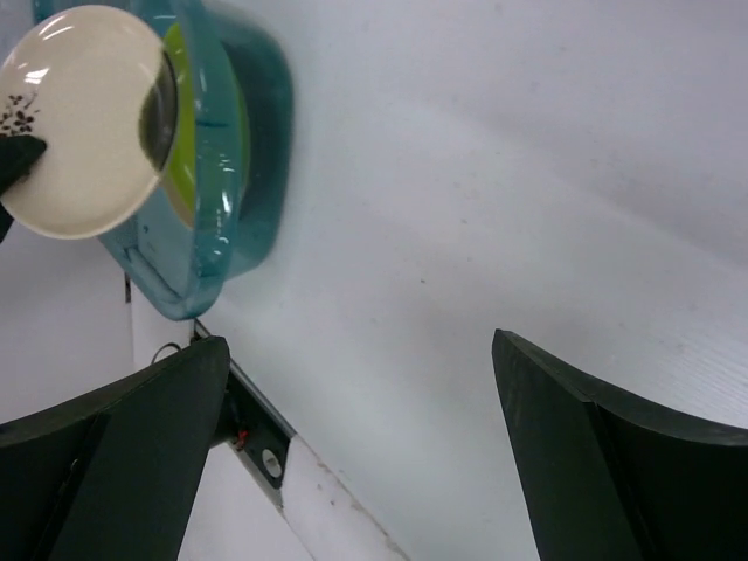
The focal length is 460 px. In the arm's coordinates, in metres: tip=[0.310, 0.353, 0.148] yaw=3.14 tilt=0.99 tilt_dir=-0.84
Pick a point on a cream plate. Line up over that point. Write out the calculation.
Cream plate: at (87, 82)
Going straight down, the gripper lands at: (533, 286)
Offset right in the picture ≈ -0.257 m
Offset up in the picture ≈ 0.121 m
Picture right, in the arm's axes = (cos(yaw), sin(yaw)) = (cos(3.14), sin(3.14)) = (-1.000, 0.002)
Picture up, in the arm's axes = (-sin(yaw), cos(yaw)) = (-0.002, -1.000)
Move = offset right × picture right + offset up × picture up = -0.257 × (-1.000, 0.002) + 0.121 × (-0.002, -1.000) = (0.257, -0.122) m
New position = tip + move = (0.310, 0.353) + (0.257, -0.122) = (0.567, 0.231) m
Distance to move = √(0.257² + (-0.122)²) = 0.284 m
Lined up to begin with (within 0.02 m)? 0.284 ≥ 0.02, so no
